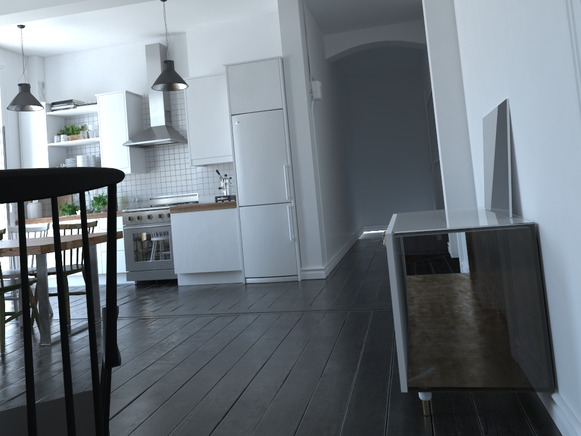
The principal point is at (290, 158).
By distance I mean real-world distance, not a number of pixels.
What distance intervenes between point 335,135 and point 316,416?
17.7 ft

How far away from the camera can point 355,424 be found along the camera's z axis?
1956 mm

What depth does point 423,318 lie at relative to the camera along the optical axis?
7099 millimetres

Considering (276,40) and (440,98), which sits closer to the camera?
(440,98)

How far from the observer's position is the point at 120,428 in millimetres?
2114

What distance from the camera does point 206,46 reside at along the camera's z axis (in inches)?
247

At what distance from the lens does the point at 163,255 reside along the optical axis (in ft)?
18.8

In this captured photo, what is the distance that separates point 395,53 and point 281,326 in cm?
611

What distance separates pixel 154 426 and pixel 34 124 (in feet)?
17.9

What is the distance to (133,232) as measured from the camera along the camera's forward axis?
5831 millimetres

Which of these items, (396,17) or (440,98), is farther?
(396,17)

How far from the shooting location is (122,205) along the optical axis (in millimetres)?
6607

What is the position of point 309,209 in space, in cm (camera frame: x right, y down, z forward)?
(20, 54, 525)

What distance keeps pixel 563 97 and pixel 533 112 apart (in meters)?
0.35

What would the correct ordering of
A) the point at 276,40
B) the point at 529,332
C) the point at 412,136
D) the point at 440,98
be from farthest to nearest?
the point at 412,136 → the point at 529,332 → the point at 276,40 → the point at 440,98

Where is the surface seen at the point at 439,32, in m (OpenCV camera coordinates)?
(1.07, -0.91, 3.60)

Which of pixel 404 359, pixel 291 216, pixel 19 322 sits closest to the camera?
pixel 404 359

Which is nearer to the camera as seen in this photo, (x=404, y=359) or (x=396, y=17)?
(x=404, y=359)

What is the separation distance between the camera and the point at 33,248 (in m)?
3.44

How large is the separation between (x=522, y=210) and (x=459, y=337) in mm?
5986

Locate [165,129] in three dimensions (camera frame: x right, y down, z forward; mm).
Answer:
(-1538, -354, 6168)

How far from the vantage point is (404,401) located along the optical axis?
212 centimetres

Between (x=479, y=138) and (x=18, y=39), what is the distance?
18.6 ft
